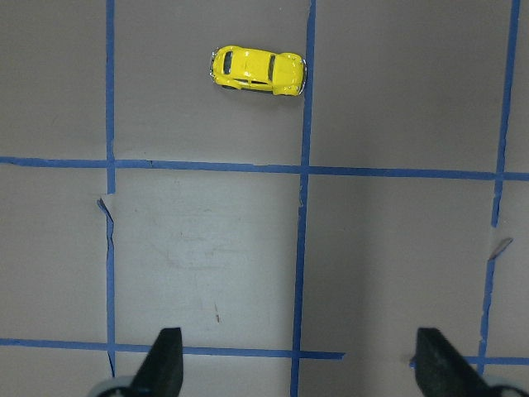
the car side-to-side offset from the jaws (centimeters; use signs: + is left): 4.6
the car along-axis offset from the gripper tips (centimeters): 29.4
